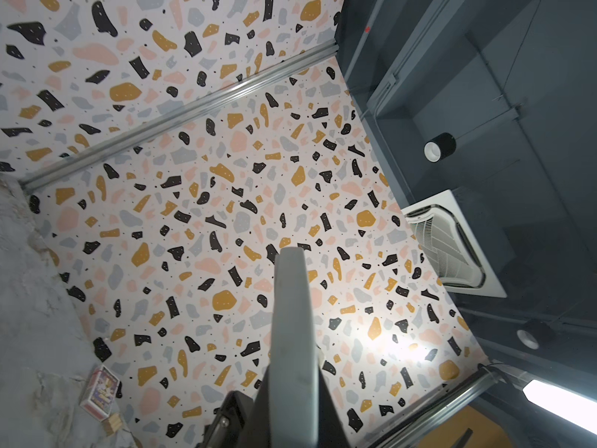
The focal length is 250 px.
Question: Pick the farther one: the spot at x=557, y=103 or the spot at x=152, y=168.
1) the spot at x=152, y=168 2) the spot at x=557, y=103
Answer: 2) the spot at x=557, y=103

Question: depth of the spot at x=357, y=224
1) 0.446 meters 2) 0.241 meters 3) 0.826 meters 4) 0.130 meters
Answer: 3) 0.826 meters

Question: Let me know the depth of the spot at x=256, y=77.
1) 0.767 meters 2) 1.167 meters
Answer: 1) 0.767 meters

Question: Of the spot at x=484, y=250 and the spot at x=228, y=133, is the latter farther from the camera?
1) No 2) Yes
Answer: 1) No

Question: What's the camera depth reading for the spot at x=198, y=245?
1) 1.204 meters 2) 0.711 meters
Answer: 2) 0.711 meters

